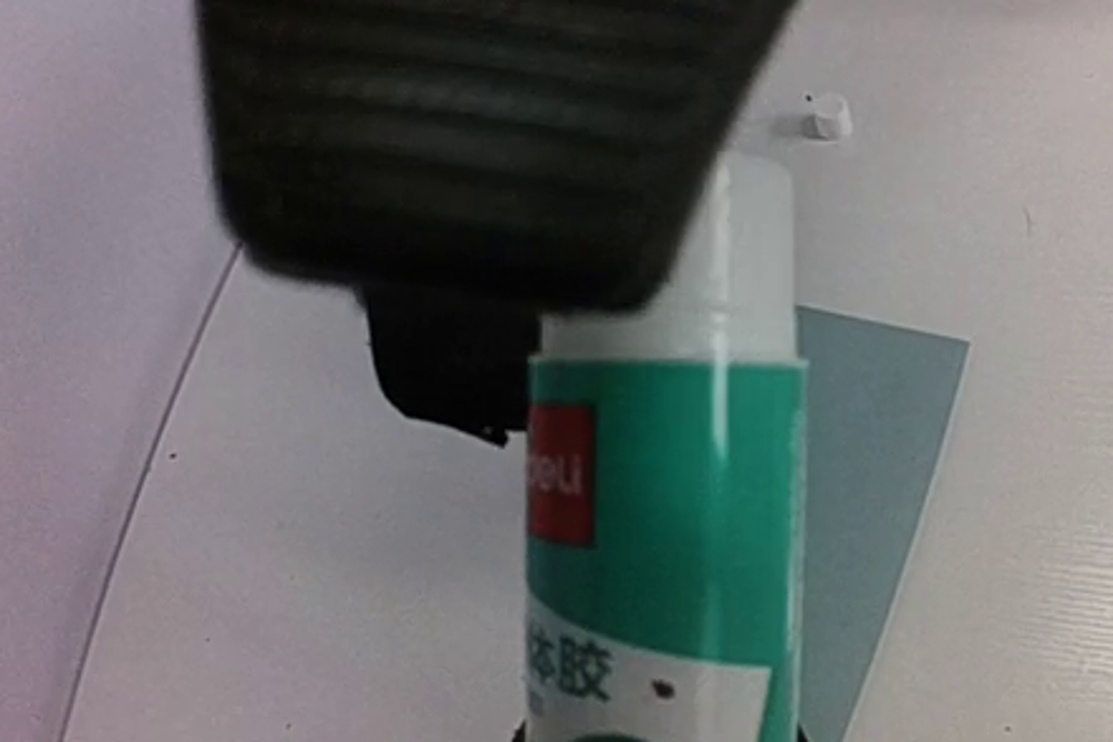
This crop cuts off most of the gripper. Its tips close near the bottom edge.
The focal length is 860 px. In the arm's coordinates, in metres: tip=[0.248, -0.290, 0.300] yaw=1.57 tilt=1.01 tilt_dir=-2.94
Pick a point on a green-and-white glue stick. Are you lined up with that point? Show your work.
Green-and-white glue stick: at (667, 422)
Spot straight below the gripper: (868, 737)
Offset right in the picture ≈ 0.018 m (measured in the arm's xy plane; from this camera angle, the point appears left of the landing spot)
Offset up in the picture ≈ 0.017 m
Picture right, in the arm's axes = (cos(yaw), sin(yaw)) = (cos(1.57), sin(1.57)) = (0.001, 1.000)
Picture up, in the arm's axes = (-sin(yaw), cos(yaw)) = (-1.000, 0.001)
Move = offset right × picture right + offset up × picture up = 0.018 × (0.001, 1.000) + 0.017 × (-1.000, 0.001) = (-0.017, 0.018) m
Target = tip + move = (0.248, -0.290) + (-0.017, 0.018) = (0.231, -0.272) m
Distance to move = √((-0.017)² + 0.018²) = 0.025 m
Lined up (within 0.02 m)? 0.025 ≥ 0.02, so no
